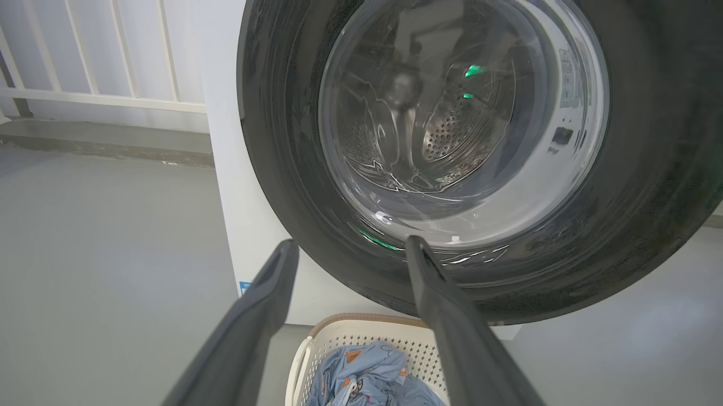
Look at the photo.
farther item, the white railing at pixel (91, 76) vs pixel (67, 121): Pixel (67, 121).
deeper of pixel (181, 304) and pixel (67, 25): Pixel (67, 25).
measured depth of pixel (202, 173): 106.0 centimeters.
